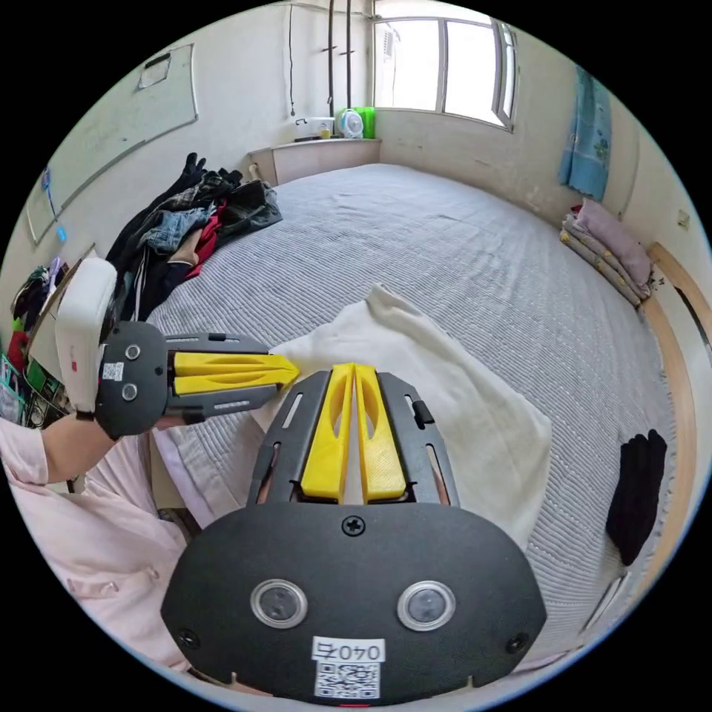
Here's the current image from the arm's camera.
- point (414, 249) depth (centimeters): 45.0
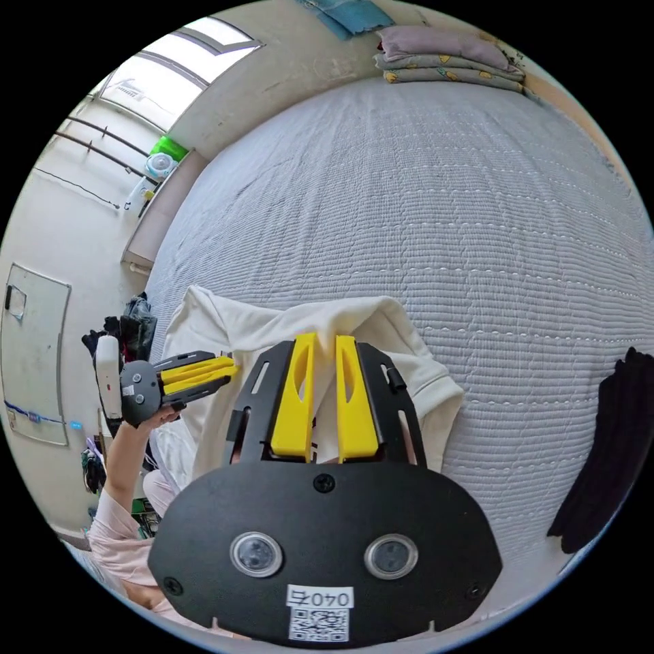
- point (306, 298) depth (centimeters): 24.6
